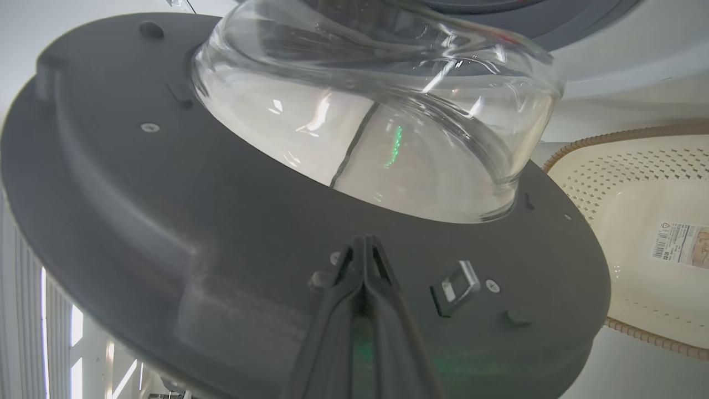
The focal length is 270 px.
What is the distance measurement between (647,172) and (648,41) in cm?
26.2

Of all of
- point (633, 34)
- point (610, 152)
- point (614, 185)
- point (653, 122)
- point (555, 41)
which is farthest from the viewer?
point (614, 185)

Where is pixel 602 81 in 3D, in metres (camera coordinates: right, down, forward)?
(0.280, -0.160, 0.292)

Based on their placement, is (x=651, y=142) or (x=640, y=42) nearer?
(x=640, y=42)

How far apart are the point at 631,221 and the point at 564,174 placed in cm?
13.2

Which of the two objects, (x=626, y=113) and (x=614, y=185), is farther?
(x=614, y=185)

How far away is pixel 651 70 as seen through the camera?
0.799 feet

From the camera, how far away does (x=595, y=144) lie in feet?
1.241

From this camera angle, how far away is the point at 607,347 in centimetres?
41.9

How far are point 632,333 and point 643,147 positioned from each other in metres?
0.243

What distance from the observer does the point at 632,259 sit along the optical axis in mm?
409

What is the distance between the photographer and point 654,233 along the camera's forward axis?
1.283 ft

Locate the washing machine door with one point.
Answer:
(165, 221)

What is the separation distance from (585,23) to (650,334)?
0.323 m

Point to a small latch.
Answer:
[455,285]

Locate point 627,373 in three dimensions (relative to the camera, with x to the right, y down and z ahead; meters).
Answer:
(0.414, 0.227, 0.386)

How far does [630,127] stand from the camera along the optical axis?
1.190 feet

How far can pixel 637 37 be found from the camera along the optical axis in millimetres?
224

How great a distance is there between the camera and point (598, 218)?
46.5 cm
